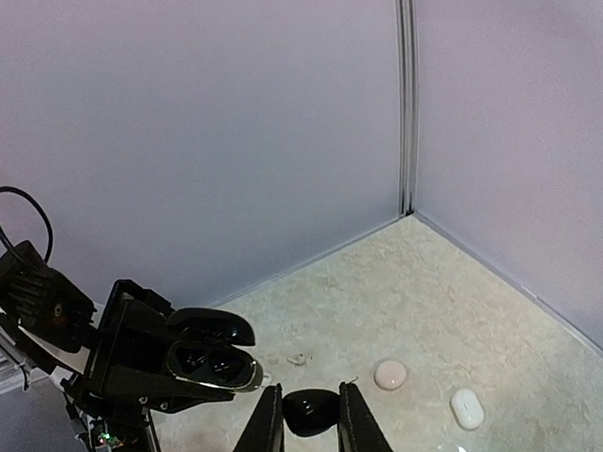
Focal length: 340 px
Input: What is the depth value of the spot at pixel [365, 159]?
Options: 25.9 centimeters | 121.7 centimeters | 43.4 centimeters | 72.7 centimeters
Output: 72.7 centimeters
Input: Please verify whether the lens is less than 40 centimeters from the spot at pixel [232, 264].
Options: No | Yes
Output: No
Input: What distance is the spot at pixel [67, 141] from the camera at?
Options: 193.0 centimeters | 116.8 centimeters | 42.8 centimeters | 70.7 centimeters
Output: 42.8 centimeters
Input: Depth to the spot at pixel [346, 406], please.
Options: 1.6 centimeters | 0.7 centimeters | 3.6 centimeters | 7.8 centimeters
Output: 7.8 centimeters
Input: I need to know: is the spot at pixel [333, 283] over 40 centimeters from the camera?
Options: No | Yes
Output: Yes
